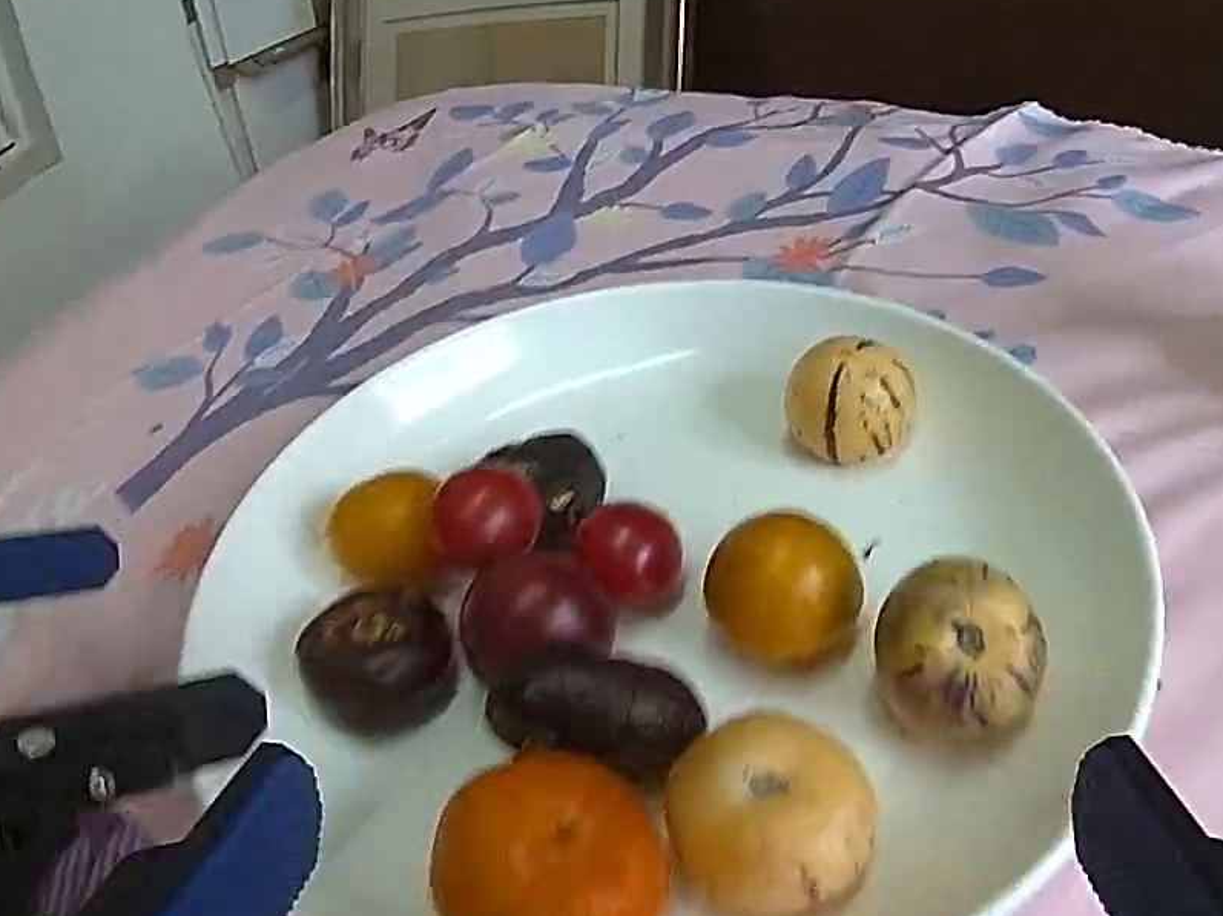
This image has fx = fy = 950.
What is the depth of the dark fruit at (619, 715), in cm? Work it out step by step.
Actual size: about 4.6 cm
Endpoints: (488, 677), (695, 737)
Size in pixels = sqrt((695 - 488)^2 + (737 - 677)^2) = 216 px
Distance = focal length * actual size / size in pixels = 950 * 4.6 / 216 = 20.2 cm
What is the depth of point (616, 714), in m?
0.189
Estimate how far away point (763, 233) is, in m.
0.432
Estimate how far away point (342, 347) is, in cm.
39.9
